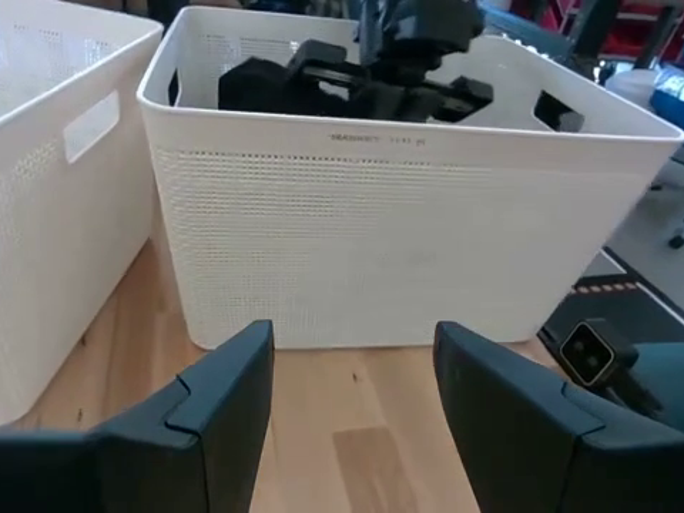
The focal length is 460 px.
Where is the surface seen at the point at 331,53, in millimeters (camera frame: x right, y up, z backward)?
(-9, 163, -371)

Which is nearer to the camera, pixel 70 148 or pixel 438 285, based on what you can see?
pixel 70 148

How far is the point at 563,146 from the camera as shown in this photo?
0.321 m

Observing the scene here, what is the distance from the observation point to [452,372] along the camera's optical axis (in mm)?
94

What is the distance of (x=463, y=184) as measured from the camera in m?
0.332

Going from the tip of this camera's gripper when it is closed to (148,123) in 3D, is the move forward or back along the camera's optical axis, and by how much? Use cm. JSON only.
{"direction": "forward", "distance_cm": 15.0}

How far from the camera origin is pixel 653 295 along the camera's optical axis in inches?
77.21

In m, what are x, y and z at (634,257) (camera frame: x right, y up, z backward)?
(1.343, -0.004, -2.195)

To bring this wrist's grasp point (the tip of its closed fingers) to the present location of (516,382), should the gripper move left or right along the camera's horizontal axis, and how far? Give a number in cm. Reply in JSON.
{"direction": "right", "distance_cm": 2.4}

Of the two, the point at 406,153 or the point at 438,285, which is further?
the point at 438,285

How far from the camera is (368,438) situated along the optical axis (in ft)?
1.162

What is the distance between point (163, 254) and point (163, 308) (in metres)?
0.088

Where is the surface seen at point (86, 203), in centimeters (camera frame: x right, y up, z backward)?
(-19.2, 4.0, -33.4)

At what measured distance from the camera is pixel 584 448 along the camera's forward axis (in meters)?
0.056

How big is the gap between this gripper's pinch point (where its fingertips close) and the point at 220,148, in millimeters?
204

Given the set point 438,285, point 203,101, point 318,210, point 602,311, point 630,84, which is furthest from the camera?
point 630,84

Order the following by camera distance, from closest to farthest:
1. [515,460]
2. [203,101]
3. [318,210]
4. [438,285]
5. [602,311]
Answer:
1. [515,460]
2. [318,210]
3. [438,285]
4. [203,101]
5. [602,311]

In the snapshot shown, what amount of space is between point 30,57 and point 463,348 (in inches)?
19.88

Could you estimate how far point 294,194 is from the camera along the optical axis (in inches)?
12.22

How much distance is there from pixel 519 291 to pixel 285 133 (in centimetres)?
26.2

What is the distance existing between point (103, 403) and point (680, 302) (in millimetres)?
2239

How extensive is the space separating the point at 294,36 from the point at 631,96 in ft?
7.801

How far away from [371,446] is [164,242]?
1.049ft

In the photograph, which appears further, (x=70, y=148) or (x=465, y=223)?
(x=465, y=223)

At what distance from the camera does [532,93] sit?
0.496 metres

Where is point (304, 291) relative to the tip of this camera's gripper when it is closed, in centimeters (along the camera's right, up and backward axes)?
(-3.5, -0.8, -26.7)

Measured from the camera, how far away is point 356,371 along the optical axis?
1.332ft
